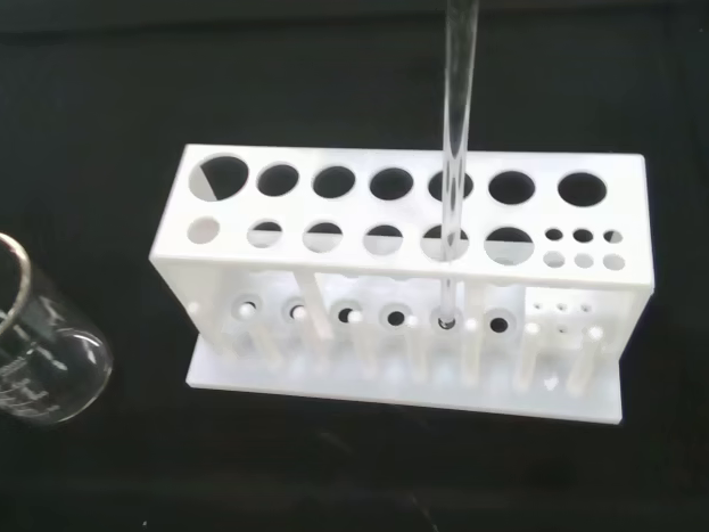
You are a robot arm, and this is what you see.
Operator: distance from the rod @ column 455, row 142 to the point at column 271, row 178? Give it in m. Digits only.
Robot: 0.144
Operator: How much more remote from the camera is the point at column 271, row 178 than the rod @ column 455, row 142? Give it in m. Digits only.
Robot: 0.122
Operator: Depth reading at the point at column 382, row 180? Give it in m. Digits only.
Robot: 0.346
